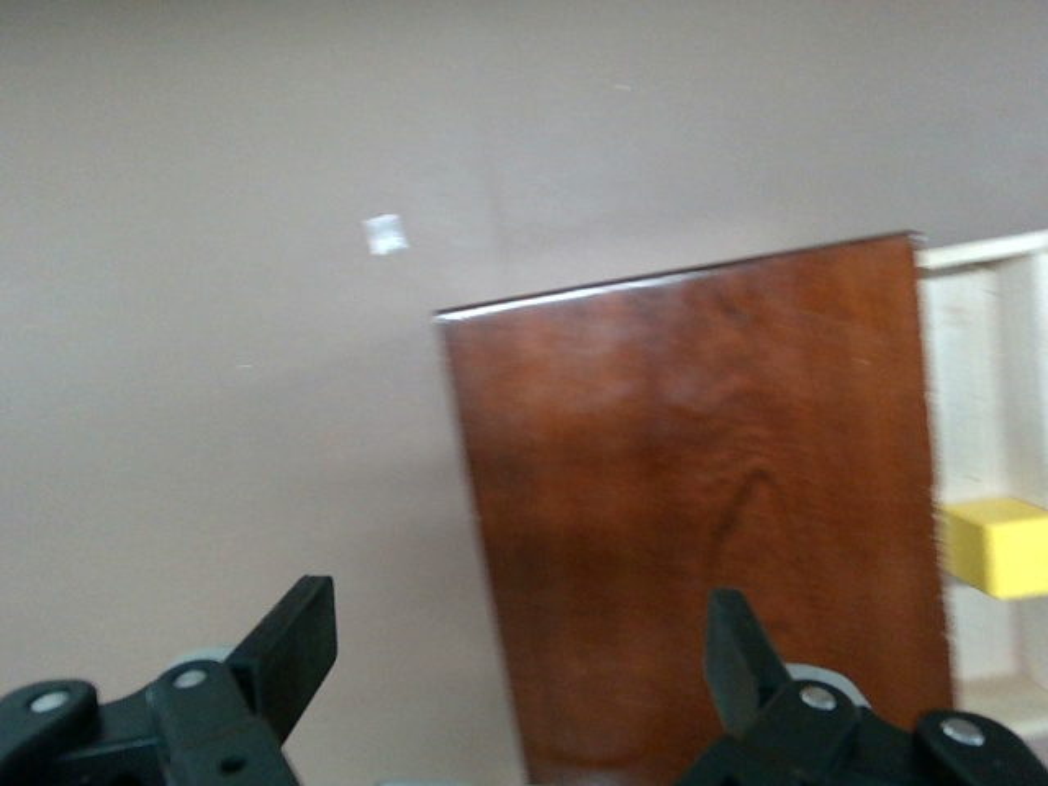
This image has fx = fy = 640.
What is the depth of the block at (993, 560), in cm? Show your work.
True size ≈ 6.7 cm
Opposite edges: (993, 498), (993, 596)
Apparent size = 596 − 498 = 98 px
Depth = focal length × true size / apparent size = 640 × 6.7 / 98 = 43.8 cm
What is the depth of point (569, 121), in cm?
52.3
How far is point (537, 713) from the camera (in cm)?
36.5
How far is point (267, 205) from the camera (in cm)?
53.0
